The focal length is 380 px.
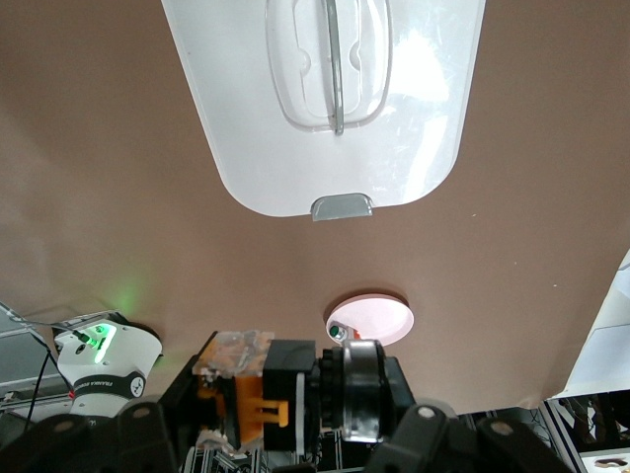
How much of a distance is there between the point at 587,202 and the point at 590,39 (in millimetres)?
277

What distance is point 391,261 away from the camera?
0.702 m

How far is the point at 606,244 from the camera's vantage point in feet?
2.272

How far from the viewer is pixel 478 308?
0.816 metres

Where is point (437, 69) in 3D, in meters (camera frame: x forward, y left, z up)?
(0.316, -0.102, 0.138)

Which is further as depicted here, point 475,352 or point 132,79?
point 475,352

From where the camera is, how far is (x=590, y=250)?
0.702 m

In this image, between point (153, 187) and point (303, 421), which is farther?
point (153, 187)

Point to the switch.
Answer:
[341,333]

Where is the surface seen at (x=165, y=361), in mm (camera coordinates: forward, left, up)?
(919, 361, -303)

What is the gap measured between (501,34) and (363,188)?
0.253m

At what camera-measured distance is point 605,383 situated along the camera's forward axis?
110.7 centimetres

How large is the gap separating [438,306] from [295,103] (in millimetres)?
608

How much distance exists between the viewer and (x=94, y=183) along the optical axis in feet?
1.837

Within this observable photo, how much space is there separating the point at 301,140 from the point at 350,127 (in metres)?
0.046

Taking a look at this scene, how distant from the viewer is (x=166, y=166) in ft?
1.790

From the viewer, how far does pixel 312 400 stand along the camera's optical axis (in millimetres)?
128

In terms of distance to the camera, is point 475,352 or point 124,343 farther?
point 475,352
